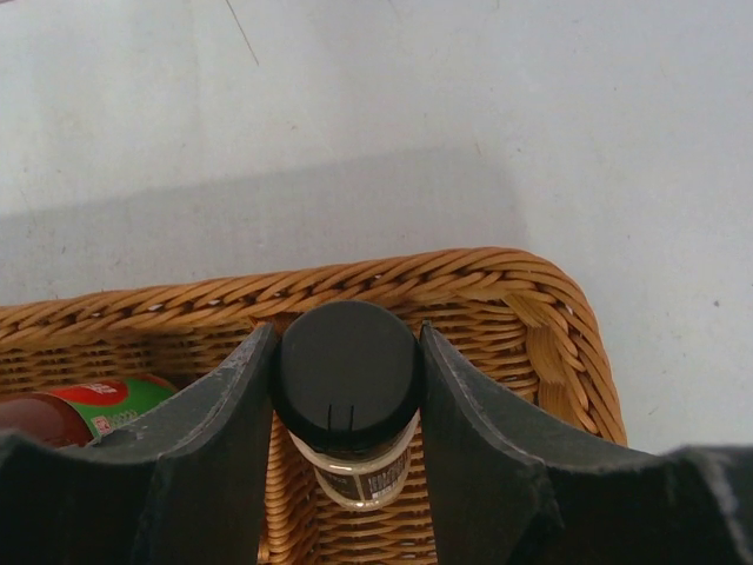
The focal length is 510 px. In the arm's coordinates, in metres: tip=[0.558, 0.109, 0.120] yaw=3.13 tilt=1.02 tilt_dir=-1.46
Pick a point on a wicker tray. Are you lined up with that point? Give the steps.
Wicker tray: at (493, 294)
Where the gripper would land, going straight down: (348, 340)
Offset right in the image ≈ 0.046 m
Offset up in the image ≈ 0.018 m
Image right, in the arm's axes = (cos(yaw), sin(yaw)) = (cos(3.13), sin(3.13)) = (-1.000, 0.012)
Image up, in the arm's axes = (-sin(yaw), cos(yaw)) = (-0.012, -1.000)
Move = offset right × image right + offset up × image up = 0.046 × (-1.000, 0.012) + 0.018 × (-0.012, -1.000) = (-0.046, -0.017) m
Target = tip + move = (0.558, 0.109) + (-0.046, -0.017) = (0.512, 0.092) m
Length of the move = √((-0.046)² + (-0.017)²) = 0.049 m
Lined up (within 0.02 m)? 0.049 ≥ 0.02, so no
